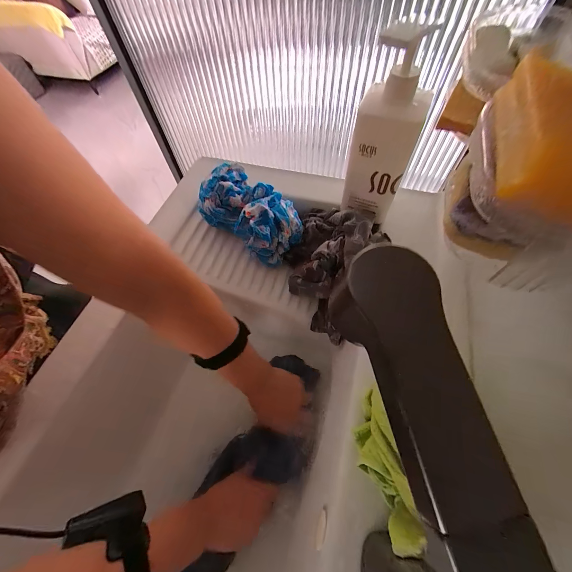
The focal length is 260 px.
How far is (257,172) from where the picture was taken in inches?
19.75

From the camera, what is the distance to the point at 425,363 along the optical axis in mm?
111

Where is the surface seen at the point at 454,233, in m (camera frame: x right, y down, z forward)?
(0.119, -0.037, 0.181)

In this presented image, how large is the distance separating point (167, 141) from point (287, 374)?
531 millimetres

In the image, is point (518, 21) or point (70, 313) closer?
point (518, 21)

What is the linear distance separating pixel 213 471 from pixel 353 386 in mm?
230

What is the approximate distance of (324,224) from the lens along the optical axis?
435 millimetres

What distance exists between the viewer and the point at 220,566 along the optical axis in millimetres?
320

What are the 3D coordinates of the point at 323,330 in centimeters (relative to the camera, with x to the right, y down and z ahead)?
(6.2, 7.4, 42.2)

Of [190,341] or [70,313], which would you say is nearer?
[190,341]

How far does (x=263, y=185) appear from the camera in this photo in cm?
42.4

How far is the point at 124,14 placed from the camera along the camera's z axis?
14.91 inches

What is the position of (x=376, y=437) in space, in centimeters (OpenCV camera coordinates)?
(8.5, 14.3, 24.1)

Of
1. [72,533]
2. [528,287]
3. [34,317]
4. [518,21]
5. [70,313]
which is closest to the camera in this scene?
[528,287]

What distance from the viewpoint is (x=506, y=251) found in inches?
6.58

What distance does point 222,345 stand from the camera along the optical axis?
29.6 cm

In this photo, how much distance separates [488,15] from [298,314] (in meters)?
0.41

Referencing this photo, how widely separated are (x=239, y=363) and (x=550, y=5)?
53.5 cm

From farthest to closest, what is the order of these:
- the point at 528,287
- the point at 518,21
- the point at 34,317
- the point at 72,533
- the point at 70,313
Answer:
the point at 70,313 > the point at 34,317 > the point at 518,21 > the point at 72,533 > the point at 528,287

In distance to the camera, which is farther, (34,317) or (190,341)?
(34,317)

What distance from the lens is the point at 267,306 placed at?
16.71 inches

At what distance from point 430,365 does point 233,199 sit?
1.250 ft

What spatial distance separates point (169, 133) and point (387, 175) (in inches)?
17.78
